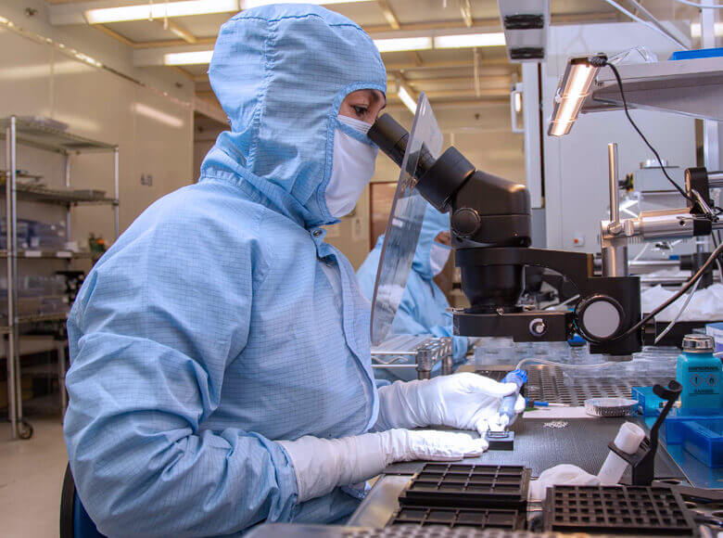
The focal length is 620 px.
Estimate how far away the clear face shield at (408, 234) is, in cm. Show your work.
Edges: (432, 110), (374, 344)
True size ≈ 38.4 cm
Size in the image = √((432 − 374)² + (344 − 110)²) = 241 px
Distance from the camera = focal length × true size ÷ size in the image = 620 × 38.4 ÷ 241 = 98.8 cm
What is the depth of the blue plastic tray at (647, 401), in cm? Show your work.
Edges: (632, 399), (663, 399)
True size ≈ 6.3 cm
Size in the image = 663 − 632 = 31 px
Distance from the camera = focal length × true size ÷ size in the image = 620 × 6.3 ÷ 31 = 126.0 cm
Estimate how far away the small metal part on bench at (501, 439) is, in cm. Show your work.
Edges: (485, 438), (514, 438)
True size ≈ 5.2 cm
Size in the image = 514 − 485 = 29 px
Distance from the camera = focal length × true size ÷ size in the image = 620 × 5.2 ÷ 29 = 111.2 cm
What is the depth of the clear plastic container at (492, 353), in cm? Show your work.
Edges: (472, 357), (516, 357)
True size ≈ 14.8 cm
Size in the image = 516 − 472 = 44 px
Distance from the camera = focal length × true size ÷ size in the image = 620 × 14.8 ÷ 44 = 208.5 cm
